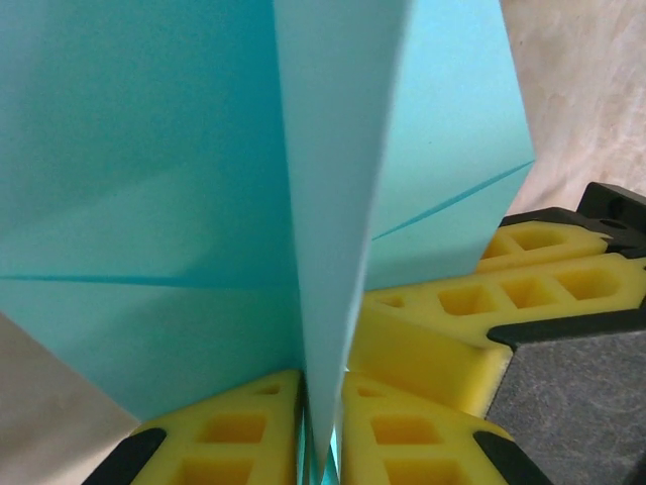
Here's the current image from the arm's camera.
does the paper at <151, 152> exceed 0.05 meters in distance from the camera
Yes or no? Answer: yes
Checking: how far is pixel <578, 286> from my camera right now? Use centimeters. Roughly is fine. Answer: 8 centimeters
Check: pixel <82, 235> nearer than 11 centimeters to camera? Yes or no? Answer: yes
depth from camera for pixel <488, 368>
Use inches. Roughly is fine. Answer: 3 inches
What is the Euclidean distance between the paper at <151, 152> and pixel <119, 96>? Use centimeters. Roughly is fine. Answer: 1 centimeter
